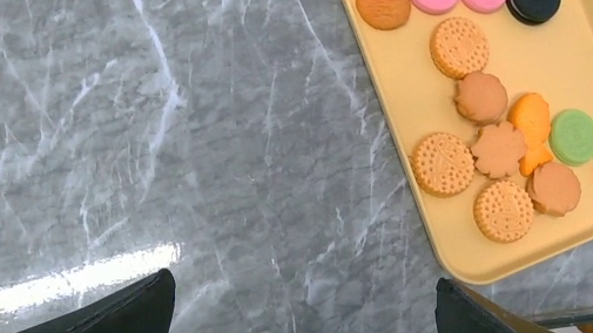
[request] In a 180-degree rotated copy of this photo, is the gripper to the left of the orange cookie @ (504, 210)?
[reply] no
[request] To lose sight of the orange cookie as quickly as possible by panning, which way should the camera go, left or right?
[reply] left
